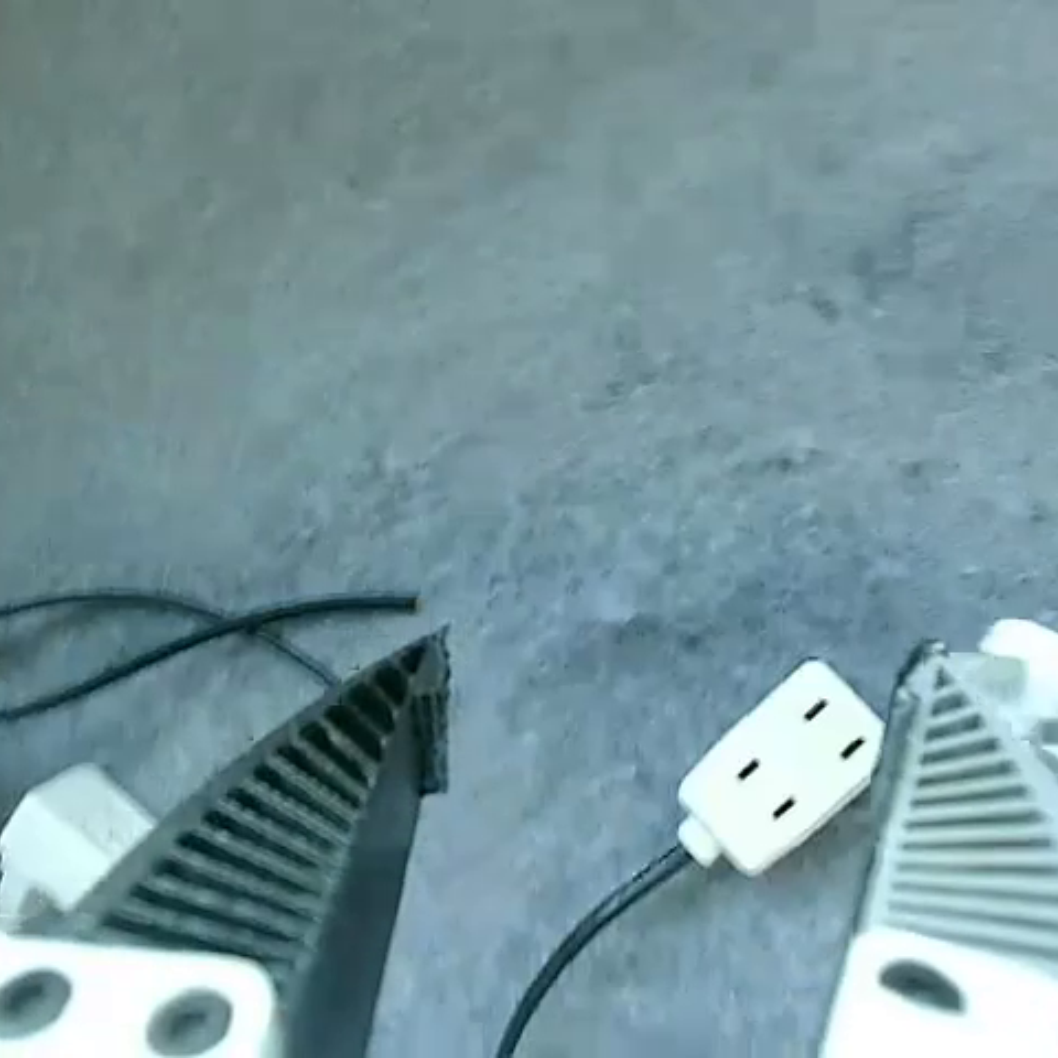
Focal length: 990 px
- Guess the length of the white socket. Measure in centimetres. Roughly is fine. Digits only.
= 6
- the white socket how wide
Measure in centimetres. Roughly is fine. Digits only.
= 3
